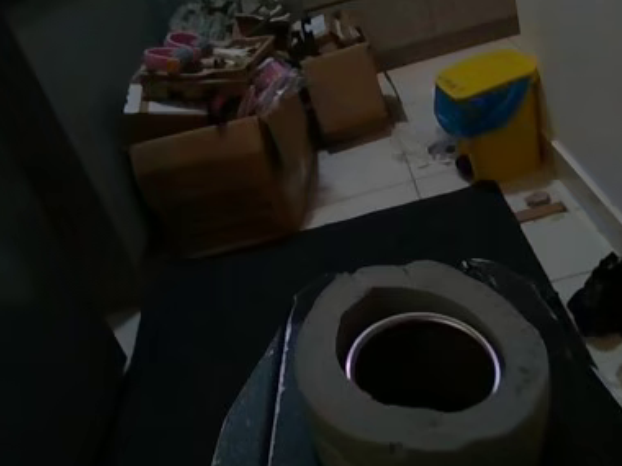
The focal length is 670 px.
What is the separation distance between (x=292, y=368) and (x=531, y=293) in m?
0.031

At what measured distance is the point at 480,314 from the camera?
0.236ft

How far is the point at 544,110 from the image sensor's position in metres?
1.556

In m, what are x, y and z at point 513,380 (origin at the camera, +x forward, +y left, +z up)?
(0.066, -0.020, -0.014)

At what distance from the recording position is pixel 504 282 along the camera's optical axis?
0.083 m

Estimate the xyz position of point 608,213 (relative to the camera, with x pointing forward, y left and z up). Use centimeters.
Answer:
(128.4, -58.8, 3.9)

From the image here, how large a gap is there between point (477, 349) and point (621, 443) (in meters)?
0.017

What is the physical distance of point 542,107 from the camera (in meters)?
1.560

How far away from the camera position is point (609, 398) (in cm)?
7.1

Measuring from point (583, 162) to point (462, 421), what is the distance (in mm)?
1440

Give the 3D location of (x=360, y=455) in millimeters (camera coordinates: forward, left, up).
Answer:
(64, -5, -21)

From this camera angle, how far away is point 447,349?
74 millimetres

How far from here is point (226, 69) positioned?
168.7cm

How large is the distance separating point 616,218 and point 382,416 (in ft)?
4.330

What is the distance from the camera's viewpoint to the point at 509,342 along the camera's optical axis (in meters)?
0.069

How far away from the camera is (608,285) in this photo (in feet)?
3.640

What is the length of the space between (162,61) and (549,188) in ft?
3.287
